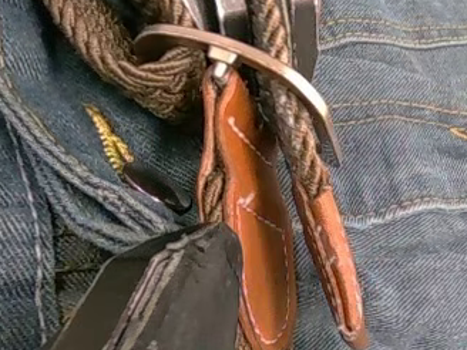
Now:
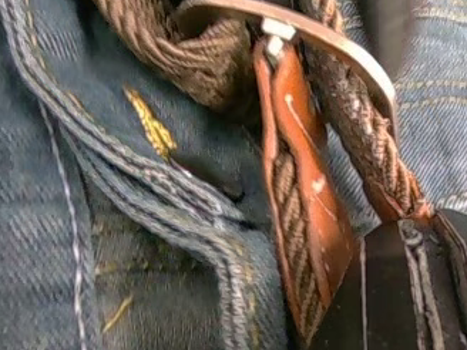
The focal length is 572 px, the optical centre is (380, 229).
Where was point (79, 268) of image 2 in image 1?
[40, 266]
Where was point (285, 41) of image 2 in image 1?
[230, 67]
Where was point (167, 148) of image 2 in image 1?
[124, 162]
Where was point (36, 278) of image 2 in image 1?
[0, 274]
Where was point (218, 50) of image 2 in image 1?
[176, 70]
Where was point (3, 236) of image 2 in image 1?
out of view
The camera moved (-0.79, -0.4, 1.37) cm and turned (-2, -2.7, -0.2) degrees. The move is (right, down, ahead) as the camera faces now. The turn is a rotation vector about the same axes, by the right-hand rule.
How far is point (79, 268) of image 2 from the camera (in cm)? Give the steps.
Match in image 1: (40, 266)
Lens distortion: small
Without the rotation = (40, 266) rotated by (2, 2.7, 0.2) degrees = (76, 244)
Shift in y = 244 - 268 = -24 px
Pixels from centre = 244 - 229 = 15 px
Depth = (focal length * move down - pixels from centre * move ahead) / shift = (572 * (-0.4) - 15 * 1.37) / (-24) = (-228.8 - 20.55) / (-24) = -249.35 / (-24) = 10.4 cm
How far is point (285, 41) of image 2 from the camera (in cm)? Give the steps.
Match in image 1: (230, 67)
Lens distortion: small
Without the rotation = (230, 67) rotated by (2, 2.7, 0.2) degrees = (258, 47)
Shift in x = 258 - 285 = -27 px
Pixels from centre = 258 - 380 = -122 px
Depth = (focal length * move right - pixels from centre * move ahead) / shift = (572 * (-0.79) - (-122) * 1.37) / (-27) = (-451.88 - (-167.14)) / (-27) = -284.74 / (-27) = 10.5 cm
